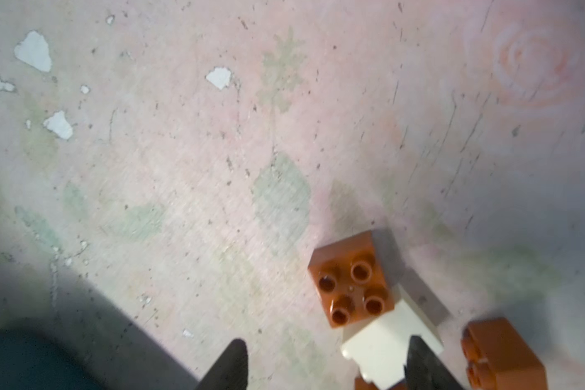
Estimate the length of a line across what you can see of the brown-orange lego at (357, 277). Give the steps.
Physical size ≈ 3.0 cm
Edge pixels: (318, 291), (381, 270)
Size in the image = √((381 − 318)² + (291 − 270)²) = 66 px
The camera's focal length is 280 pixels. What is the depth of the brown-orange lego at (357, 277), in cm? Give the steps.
Depth = focal length × physical size ÷ size in the image = 280 × 3.0 ÷ 66 = 12.7 cm
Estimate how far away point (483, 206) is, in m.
0.134
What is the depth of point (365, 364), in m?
0.140
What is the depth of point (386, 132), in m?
0.133
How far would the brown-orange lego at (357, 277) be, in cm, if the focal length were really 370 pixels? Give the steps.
Depth = focal length × physical size ÷ size in the image = 370 × 3.0 ÷ 66 = 16.8 cm
